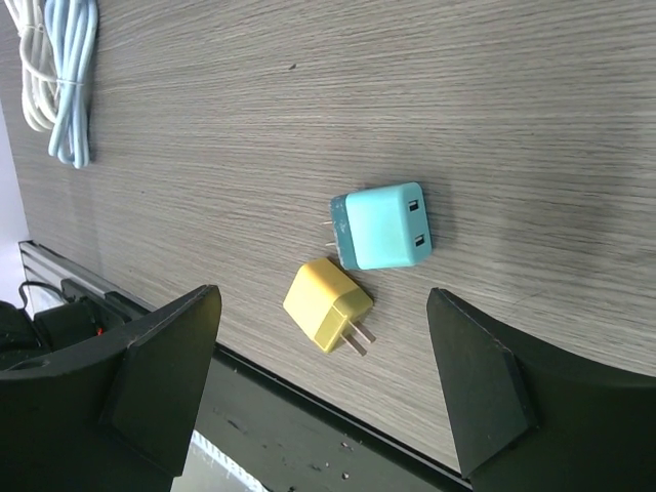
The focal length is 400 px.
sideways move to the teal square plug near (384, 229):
right 3.0 centimetres
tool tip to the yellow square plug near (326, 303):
8.6 centimetres
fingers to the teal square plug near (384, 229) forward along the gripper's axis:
5.1 centimetres
